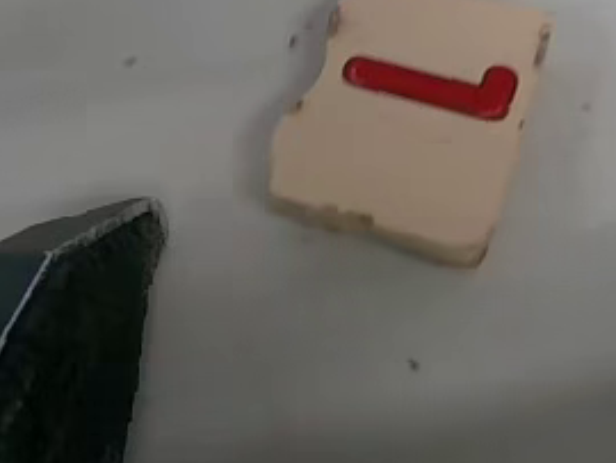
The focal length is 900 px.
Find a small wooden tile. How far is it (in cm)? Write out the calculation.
Position in the image: (402, 144)
Endpoints: (313, 85), (519, 145)
Span in pixels = √((519 − 313)² + (145 − 85)²) = 215 px
Actual span ≈ 2.6 cm
Distance from the camera = focal length × actual span / span in pixels = 900 × 2.6 / 215 = 10.9 cm
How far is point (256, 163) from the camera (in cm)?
10.7
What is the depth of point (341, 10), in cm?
11.6
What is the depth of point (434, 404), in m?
0.095
